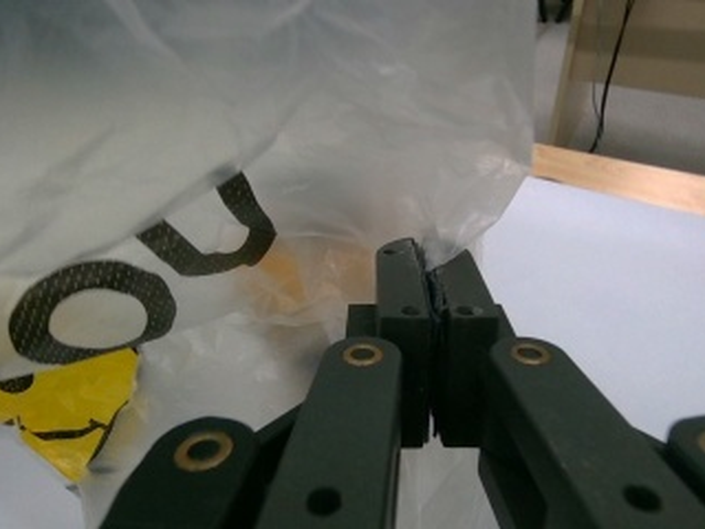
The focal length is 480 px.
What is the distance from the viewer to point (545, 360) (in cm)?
6.9

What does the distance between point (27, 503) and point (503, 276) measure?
284mm

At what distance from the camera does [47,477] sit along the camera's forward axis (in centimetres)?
24.6

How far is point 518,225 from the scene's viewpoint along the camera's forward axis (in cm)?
35.0

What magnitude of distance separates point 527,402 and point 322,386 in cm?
2.7

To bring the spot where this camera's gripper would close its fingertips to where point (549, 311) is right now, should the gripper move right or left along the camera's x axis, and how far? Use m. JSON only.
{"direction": "right", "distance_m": 0.103}

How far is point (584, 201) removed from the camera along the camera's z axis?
1.191 feet

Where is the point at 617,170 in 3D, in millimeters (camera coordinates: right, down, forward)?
(243, -86, 417)

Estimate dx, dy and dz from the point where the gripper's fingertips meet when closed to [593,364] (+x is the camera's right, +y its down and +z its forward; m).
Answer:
(0.115, 0.049, 0.142)

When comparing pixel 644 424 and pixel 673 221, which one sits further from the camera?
pixel 673 221

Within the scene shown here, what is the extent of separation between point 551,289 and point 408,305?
0.802 ft

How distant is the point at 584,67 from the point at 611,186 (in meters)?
1.163

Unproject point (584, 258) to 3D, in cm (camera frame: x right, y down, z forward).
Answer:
(15.9, -0.4, 31.4)

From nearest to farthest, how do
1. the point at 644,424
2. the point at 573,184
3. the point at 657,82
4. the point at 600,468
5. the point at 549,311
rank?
the point at 600,468 → the point at 644,424 → the point at 549,311 → the point at 573,184 → the point at 657,82

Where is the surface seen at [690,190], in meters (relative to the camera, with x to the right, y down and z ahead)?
(0.287, -0.063, 0.382)

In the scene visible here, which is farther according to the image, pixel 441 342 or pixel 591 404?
pixel 441 342

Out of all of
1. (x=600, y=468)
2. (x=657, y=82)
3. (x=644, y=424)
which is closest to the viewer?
(x=600, y=468)

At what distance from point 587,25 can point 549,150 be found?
3.573ft

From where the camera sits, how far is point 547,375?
0.217ft

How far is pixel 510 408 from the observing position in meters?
0.065

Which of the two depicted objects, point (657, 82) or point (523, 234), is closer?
point (523, 234)

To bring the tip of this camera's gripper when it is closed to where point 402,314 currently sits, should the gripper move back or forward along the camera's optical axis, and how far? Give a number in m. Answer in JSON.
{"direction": "back", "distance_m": 0.029}

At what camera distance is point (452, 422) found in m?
0.084

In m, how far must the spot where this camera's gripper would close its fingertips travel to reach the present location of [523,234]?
0.256

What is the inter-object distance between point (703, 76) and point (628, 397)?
4.426ft

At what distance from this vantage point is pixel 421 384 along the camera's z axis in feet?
0.269

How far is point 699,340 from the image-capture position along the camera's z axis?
254 mm
